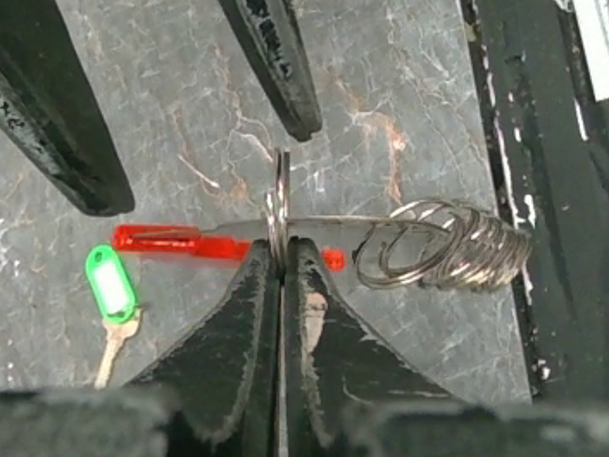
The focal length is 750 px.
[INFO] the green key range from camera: 16.8 in
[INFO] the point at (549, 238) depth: 13.8 in
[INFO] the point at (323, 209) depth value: 15.5 in
